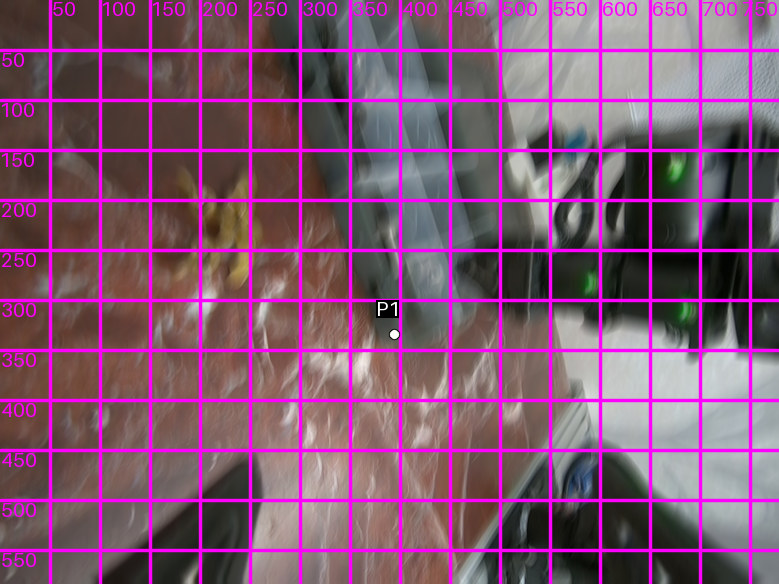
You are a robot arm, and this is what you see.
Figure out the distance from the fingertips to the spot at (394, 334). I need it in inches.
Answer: 8 inches
